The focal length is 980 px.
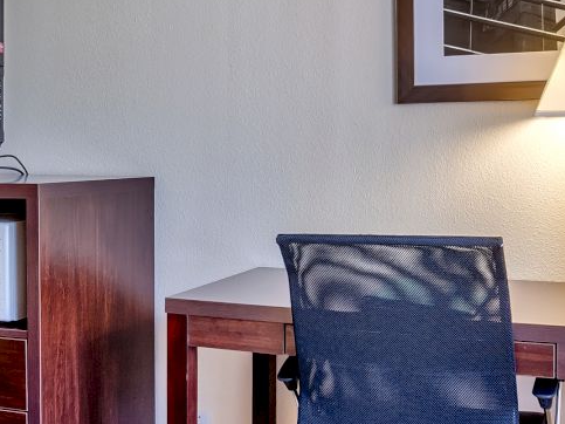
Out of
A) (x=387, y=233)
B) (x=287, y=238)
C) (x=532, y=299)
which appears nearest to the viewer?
(x=287, y=238)

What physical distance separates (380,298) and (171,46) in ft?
4.50

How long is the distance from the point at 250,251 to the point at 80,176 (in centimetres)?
60

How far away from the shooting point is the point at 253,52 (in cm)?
288

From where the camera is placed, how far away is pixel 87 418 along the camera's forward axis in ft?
8.57

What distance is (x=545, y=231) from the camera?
2623 mm

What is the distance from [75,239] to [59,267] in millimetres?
110

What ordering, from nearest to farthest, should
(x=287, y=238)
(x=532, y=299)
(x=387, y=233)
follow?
(x=287, y=238) < (x=532, y=299) < (x=387, y=233)

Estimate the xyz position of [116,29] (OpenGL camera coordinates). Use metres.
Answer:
(-0.51, 0.56, -3.03)

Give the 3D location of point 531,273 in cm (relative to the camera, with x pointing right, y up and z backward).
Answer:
(65, -16, -264)

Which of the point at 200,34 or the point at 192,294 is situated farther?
the point at 200,34

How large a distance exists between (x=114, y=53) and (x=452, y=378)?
1634 mm

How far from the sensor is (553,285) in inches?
101

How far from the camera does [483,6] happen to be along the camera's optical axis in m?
2.65

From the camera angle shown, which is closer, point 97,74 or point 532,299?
point 532,299

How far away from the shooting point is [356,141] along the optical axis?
110 inches

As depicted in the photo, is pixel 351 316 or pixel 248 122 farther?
pixel 248 122

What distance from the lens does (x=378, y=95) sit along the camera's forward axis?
109 inches

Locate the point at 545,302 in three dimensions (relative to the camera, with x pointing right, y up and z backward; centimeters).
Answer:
(58, -20, -222)

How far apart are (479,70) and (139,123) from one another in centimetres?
102

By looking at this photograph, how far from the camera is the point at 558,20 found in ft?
8.48

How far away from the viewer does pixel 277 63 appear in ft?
9.36

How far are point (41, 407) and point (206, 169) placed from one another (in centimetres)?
89
